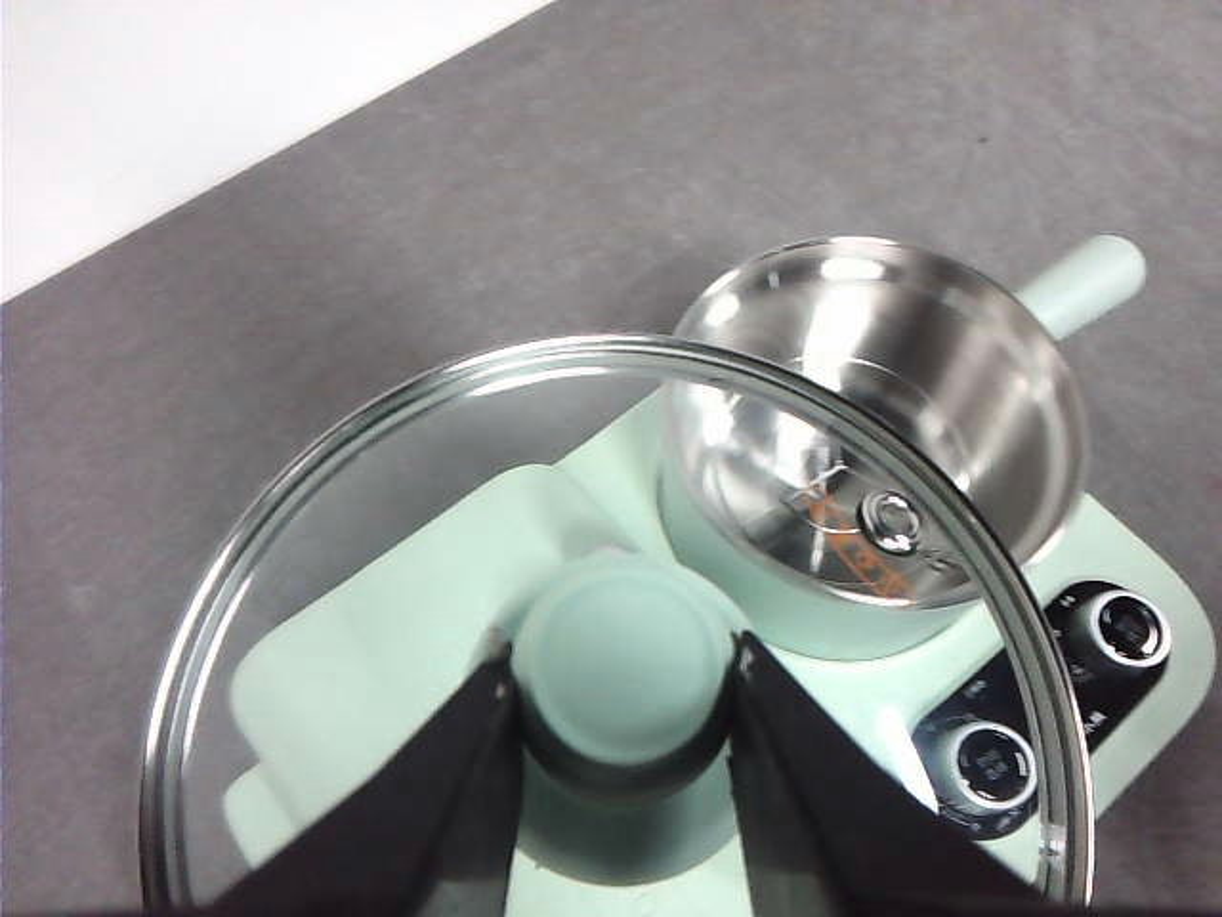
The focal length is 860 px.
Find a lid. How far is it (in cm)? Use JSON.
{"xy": [489, 507], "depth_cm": 36.7}
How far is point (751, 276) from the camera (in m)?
0.346
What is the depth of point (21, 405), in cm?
49.0
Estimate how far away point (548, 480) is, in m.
0.373
